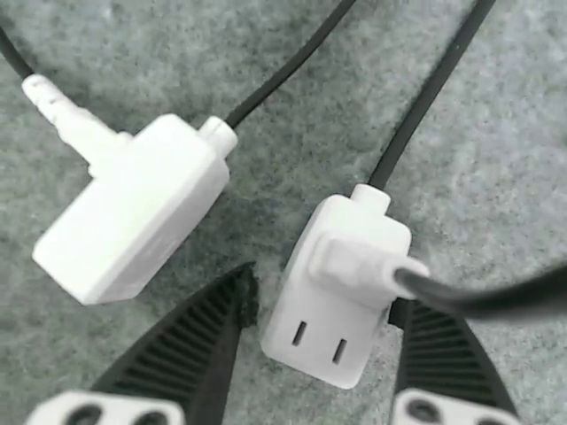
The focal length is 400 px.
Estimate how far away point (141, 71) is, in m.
0.13
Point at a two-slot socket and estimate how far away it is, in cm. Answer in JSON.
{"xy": [302, 328], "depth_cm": 10.9}
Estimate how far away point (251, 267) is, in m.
0.13
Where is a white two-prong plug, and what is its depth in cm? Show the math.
Position in the image: (156, 183)
Edges: (85, 304), (125, 136)
Apparent size = √((125 − 85)² + (304 − 136)²) = 173 px
Real size ≈ 4.3 cm
Depth = focal length × real size ÷ apparent size = 400 × 4.3 ÷ 173 = 9.9 cm
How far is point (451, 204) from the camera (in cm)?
13.8
